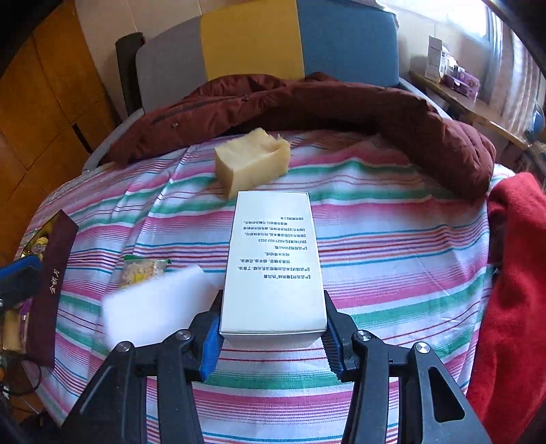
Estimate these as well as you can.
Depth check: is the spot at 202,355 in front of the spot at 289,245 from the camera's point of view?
Yes
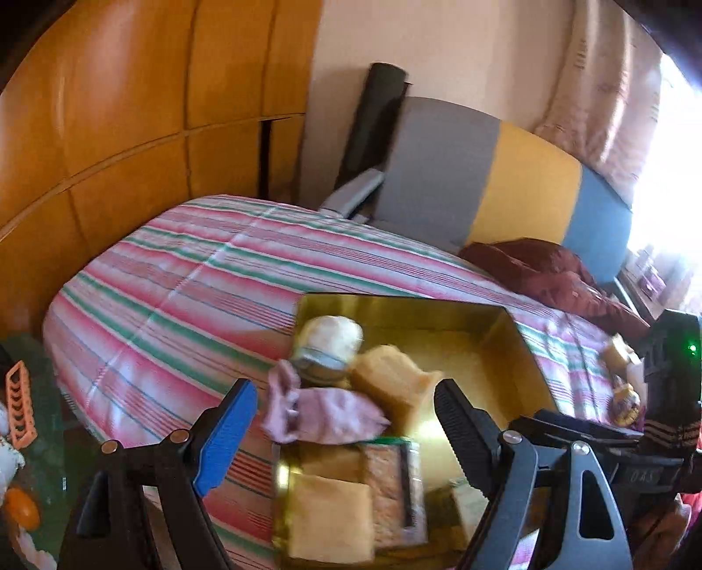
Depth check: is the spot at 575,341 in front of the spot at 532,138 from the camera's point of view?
Yes
